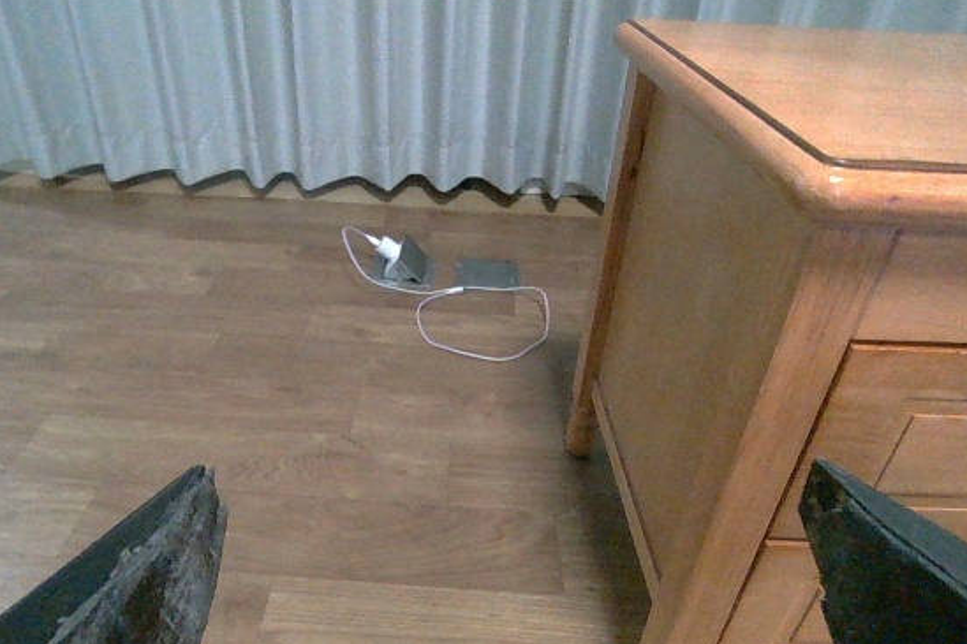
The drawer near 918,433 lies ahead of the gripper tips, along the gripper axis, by 24.2cm.
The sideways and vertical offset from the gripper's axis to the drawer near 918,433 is 26.7cm to the right and 16.8cm down.
